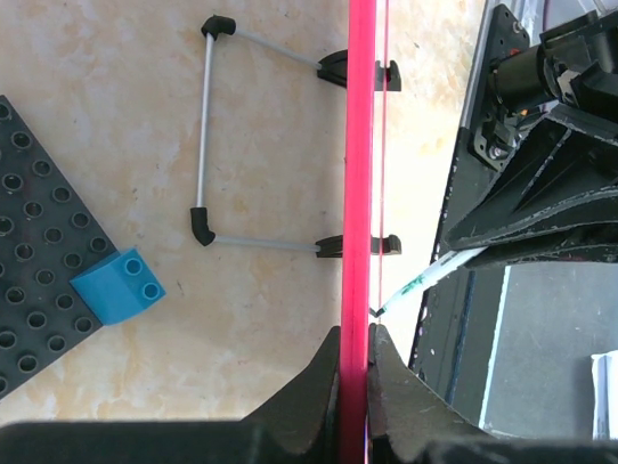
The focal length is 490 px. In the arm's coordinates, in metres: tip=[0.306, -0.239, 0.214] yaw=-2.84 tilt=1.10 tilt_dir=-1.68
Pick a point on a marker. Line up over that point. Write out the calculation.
Marker: pixel (453, 259)
Going straight down, the gripper lands at: (153, 326)
Offset right in the picture: about 0.107 m
Offset up in the picture: about 0.037 m
Picture right, in the arm's axes = (cos(yaw), sin(yaw)) = (cos(-2.84), sin(-2.84)) = (-0.955, -0.297)
Picture up, in the arm's axes = (-sin(yaw), cos(yaw)) = (0.297, -0.955)
Move = offset right * picture right + offset up * picture up = 0.107 * (-0.955, -0.297) + 0.037 * (0.297, -0.955) = (-0.091, -0.067) m
New position = tip + move = (0.306, -0.239) + (-0.091, -0.067) = (0.215, -0.306) m
Distance to move = sqrt((-0.091)^2 + (-0.067)^2) = 0.113 m
Lined up before moving (within 0.02 m)? 0.113 >= 0.02, so no
